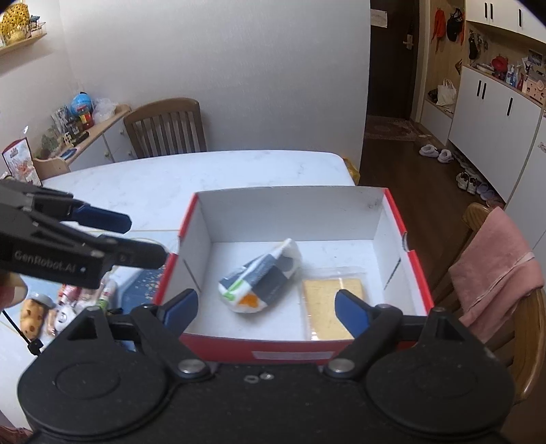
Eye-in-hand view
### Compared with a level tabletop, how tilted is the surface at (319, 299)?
roughly 1 degree

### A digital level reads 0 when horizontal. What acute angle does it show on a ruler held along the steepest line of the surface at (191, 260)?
roughly 90 degrees

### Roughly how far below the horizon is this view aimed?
roughly 44 degrees

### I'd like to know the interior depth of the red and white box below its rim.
roughly 0.103 metres

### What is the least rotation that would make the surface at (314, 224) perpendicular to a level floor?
roughly 2 degrees

